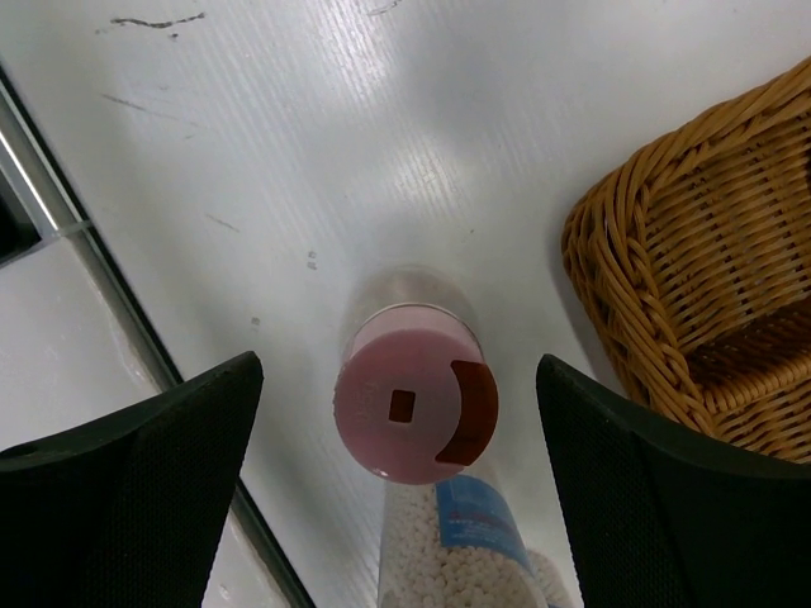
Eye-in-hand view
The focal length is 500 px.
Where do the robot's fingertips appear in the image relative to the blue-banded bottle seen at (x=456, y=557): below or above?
above
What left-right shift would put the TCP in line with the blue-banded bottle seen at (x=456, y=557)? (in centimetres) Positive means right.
1.9
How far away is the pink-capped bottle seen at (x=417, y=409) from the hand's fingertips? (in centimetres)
1.7
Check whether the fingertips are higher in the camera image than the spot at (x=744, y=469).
yes
